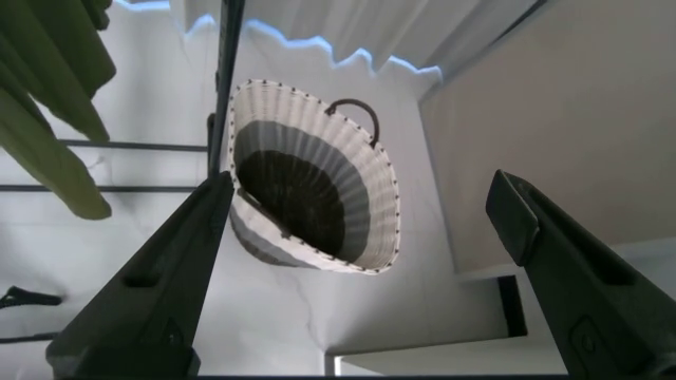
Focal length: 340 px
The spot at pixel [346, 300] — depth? 117.7 centimeters
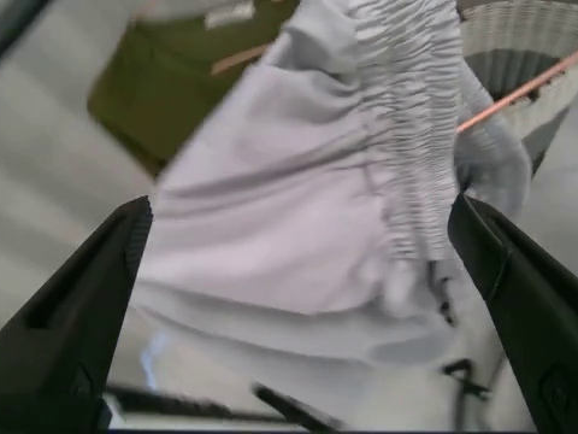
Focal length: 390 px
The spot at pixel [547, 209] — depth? 116.8 centimeters
